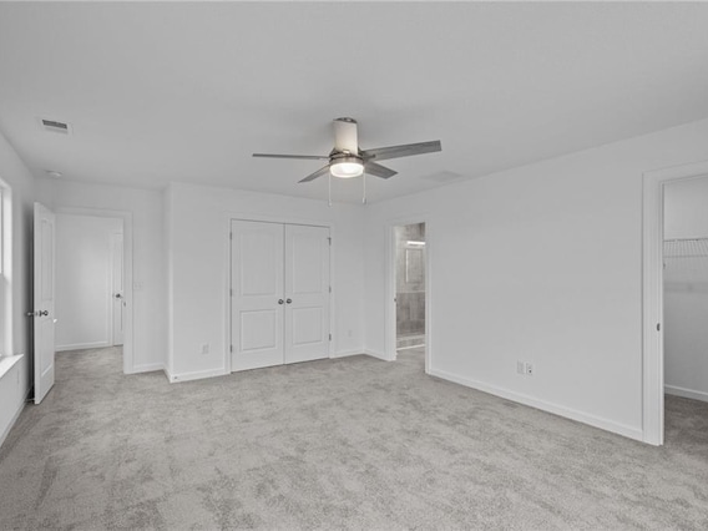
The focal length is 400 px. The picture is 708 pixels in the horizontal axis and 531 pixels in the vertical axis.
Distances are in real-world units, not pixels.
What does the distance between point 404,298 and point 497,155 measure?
3878 mm

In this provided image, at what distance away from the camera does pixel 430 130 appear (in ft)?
9.75

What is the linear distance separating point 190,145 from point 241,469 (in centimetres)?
254

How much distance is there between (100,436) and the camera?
10.1 feet

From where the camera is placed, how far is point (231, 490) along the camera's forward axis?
92.7 inches

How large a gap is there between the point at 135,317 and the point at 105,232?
8.18 feet

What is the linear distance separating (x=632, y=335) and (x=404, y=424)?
6.47 feet

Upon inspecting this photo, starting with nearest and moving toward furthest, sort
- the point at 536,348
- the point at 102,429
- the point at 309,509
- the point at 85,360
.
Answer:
the point at 309,509 → the point at 102,429 → the point at 536,348 → the point at 85,360

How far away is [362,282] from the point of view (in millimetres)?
6284

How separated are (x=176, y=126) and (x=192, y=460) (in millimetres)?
2379

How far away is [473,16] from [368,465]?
261cm

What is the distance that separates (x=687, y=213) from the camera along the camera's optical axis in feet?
14.1

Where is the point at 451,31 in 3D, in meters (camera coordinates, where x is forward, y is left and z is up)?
(1.76, -0.43, 1.03)

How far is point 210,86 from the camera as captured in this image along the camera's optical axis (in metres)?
2.24

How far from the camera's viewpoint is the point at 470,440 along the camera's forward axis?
3.09 metres

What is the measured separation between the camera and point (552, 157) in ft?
12.2

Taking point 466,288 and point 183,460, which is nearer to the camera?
point 183,460

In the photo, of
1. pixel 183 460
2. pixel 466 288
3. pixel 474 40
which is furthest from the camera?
pixel 466 288

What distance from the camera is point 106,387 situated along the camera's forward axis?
14.4 ft

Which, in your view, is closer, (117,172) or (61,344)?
(117,172)

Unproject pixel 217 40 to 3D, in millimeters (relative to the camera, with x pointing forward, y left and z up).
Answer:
(1792, 624, 1027)

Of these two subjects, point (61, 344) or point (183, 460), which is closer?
point (183, 460)

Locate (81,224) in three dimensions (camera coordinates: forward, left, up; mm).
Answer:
(6449, 4524, 672)
